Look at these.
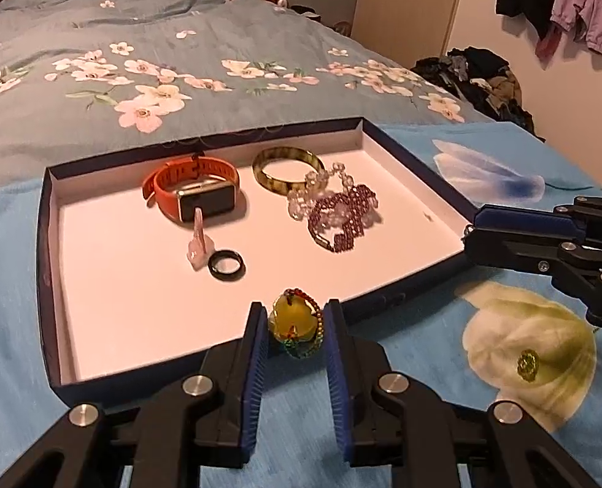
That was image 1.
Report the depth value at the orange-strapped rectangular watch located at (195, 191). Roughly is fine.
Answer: I'd estimate 25 cm.
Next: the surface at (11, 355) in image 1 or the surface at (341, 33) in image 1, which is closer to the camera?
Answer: the surface at (11, 355) in image 1
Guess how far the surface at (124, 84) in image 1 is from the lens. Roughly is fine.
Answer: Maybe 52 cm.
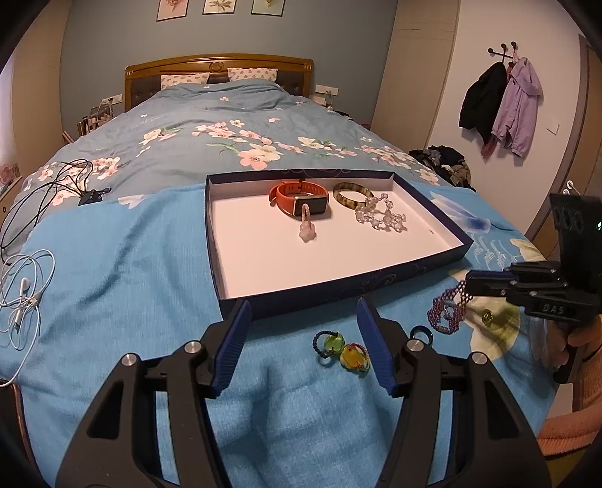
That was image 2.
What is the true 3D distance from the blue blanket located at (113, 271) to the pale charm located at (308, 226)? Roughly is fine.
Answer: Roughly 20 cm.
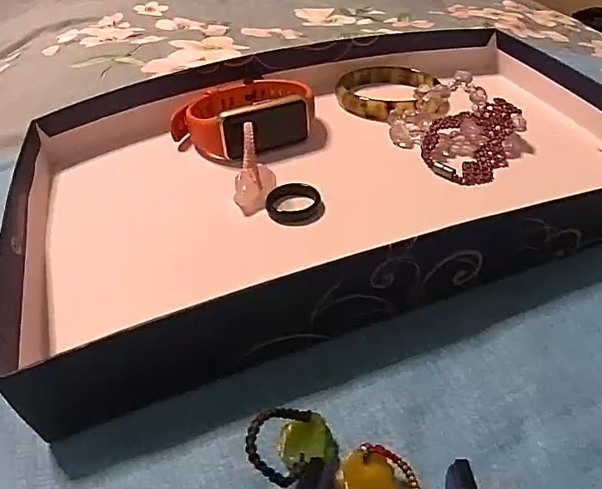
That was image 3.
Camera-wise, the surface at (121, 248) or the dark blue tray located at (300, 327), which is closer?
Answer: the dark blue tray located at (300, 327)
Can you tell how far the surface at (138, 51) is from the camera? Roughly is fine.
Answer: The camera is 54 cm from the surface at (138, 51).
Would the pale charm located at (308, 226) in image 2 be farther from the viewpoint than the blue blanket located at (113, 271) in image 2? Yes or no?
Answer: Yes
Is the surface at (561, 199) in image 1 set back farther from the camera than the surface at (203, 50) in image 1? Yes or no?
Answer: No
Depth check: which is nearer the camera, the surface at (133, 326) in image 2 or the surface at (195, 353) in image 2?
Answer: The surface at (195, 353) in image 2, by the look of it.
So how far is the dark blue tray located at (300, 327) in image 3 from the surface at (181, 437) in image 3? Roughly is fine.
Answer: Looks like 5 cm.
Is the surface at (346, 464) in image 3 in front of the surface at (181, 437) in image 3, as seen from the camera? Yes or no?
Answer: Yes
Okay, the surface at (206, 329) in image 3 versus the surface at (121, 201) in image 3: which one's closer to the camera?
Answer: The surface at (206, 329) in image 3 is closer to the camera.
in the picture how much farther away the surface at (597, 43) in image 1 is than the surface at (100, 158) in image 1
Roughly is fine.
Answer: The surface at (597, 43) in image 1 is 70 cm farther back.
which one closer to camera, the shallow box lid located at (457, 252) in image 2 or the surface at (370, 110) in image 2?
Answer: Pretty sure it's the shallow box lid located at (457, 252) in image 2.
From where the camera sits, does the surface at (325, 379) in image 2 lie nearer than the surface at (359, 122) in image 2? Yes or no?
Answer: Yes
